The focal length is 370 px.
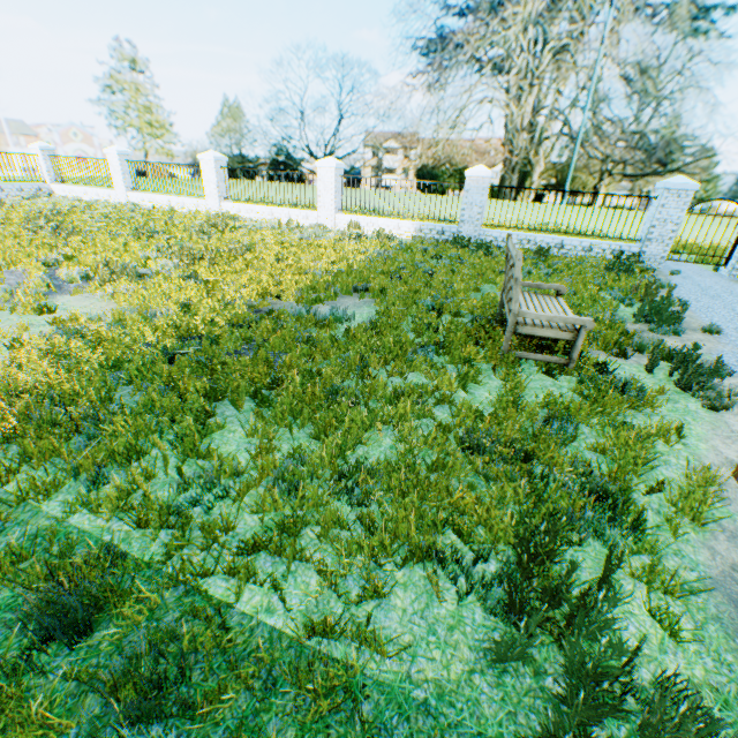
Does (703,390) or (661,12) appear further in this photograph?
(661,12)

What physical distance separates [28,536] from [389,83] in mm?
66493

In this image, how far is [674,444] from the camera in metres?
3.42

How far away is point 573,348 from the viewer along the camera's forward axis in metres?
4.49

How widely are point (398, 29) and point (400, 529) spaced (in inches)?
2619

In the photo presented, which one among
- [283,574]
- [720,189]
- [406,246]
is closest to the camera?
[283,574]

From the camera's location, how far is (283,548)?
221 centimetres

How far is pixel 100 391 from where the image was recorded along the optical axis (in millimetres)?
3373

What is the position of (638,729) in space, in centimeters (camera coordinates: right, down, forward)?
(118, 157, 161)

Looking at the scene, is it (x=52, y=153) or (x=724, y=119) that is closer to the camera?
(x=52, y=153)

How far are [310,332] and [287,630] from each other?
12.7ft

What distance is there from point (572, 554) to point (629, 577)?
12.5 inches

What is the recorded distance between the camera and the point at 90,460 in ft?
8.85

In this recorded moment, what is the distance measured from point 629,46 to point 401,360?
67519 mm

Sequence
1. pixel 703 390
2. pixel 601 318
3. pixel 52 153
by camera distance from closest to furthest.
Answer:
pixel 703 390 < pixel 601 318 < pixel 52 153

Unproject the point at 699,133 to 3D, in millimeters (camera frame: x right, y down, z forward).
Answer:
(43283, -30895, 48344)

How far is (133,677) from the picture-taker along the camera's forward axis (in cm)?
157

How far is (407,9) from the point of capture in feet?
159

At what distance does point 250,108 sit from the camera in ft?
172

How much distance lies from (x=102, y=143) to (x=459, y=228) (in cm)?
5738

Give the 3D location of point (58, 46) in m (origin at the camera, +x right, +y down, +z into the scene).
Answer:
(-35.61, -36.93, 42.28)

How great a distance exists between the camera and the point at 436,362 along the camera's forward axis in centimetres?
447

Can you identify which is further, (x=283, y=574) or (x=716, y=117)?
(x=716, y=117)
